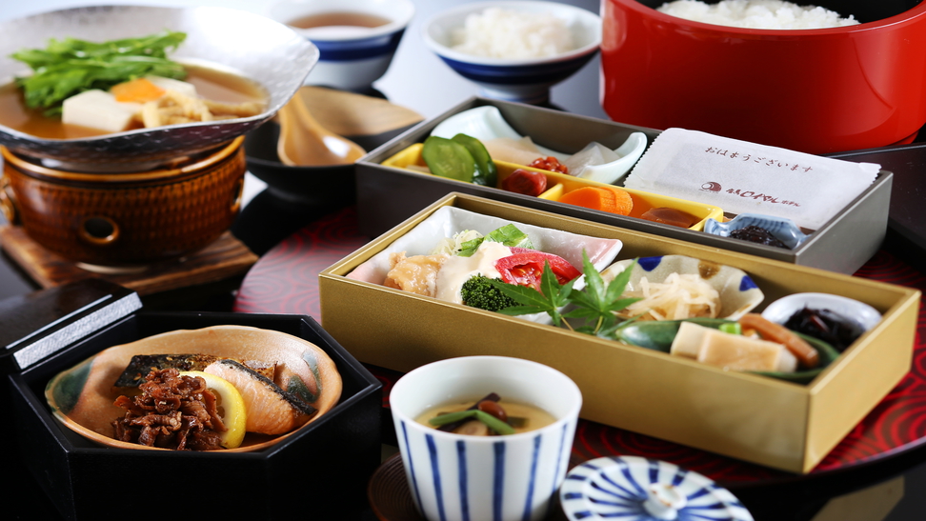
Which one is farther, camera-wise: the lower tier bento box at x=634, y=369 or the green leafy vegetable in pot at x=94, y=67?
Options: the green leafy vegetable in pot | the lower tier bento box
the green leafy vegetable in pot
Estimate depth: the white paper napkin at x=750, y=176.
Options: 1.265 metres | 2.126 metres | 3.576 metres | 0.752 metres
0.752 metres
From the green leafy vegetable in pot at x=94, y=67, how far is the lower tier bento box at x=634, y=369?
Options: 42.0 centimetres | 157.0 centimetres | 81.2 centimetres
42.0 centimetres
